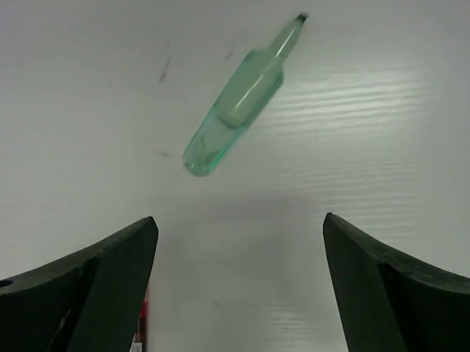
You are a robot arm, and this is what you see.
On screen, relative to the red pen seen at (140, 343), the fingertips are higher.
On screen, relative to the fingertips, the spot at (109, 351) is lower.
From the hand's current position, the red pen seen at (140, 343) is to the left.
